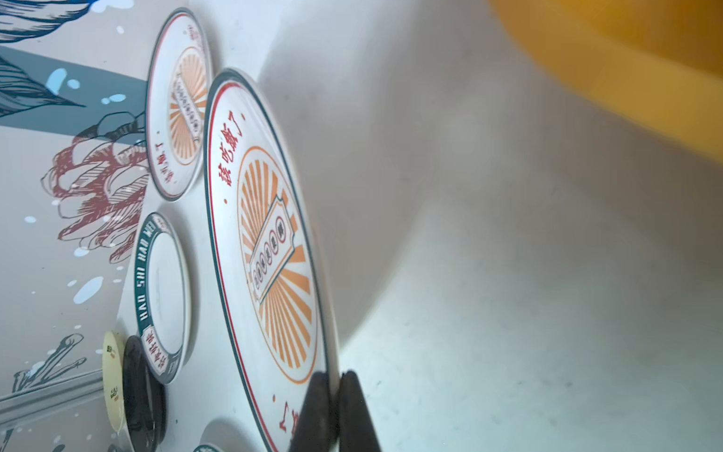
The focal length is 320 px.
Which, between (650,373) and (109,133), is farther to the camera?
(109,133)

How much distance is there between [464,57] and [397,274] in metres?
0.097

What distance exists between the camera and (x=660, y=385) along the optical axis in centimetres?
10.5

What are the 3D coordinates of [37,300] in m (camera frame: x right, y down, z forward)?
(-0.511, 0.110, 0.459)

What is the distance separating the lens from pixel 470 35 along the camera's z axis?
0.131m

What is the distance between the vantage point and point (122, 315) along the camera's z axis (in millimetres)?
530

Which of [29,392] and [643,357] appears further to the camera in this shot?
[29,392]

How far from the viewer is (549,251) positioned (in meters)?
0.120

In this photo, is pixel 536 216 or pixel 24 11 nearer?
pixel 536 216

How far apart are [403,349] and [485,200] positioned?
0.078 metres

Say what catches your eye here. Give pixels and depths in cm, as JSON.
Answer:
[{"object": "sunburst plate", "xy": [271, 245], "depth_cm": 15.9}]

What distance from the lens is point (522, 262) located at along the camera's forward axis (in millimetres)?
126

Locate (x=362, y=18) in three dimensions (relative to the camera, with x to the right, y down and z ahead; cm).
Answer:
(0.0, -10.6, 16.7)

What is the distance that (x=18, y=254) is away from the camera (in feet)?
1.305

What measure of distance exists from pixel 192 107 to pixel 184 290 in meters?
0.174

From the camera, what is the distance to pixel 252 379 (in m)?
0.196

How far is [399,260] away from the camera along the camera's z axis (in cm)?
16.0

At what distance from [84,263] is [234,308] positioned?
0.433 metres
